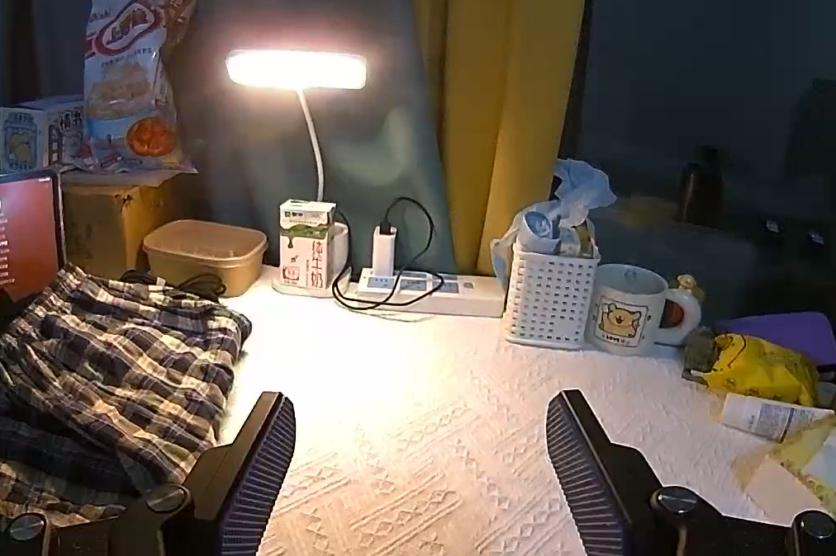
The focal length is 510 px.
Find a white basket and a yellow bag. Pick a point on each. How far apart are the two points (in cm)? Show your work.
White basket: pixel (548, 300), depth ≈ 55.2 cm
Yellow bag: pixel (750, 367), depth ≈ 42.9 cm
Difference in the image plane ≈ 20.2 cm
Depth difference = 55.2 − 42.9 = 12.3 cm
Total distance = √(difference in the image plane² + depth difference²) = √(20.2² + 12.3²) = 23.7 cm
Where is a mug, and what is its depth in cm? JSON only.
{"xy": [631, 296], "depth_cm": 53.4}
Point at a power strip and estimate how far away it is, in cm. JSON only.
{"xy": [475, 296], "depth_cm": 63.4}
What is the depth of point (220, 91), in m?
0.626
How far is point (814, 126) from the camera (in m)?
0.675
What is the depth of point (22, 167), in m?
0.571
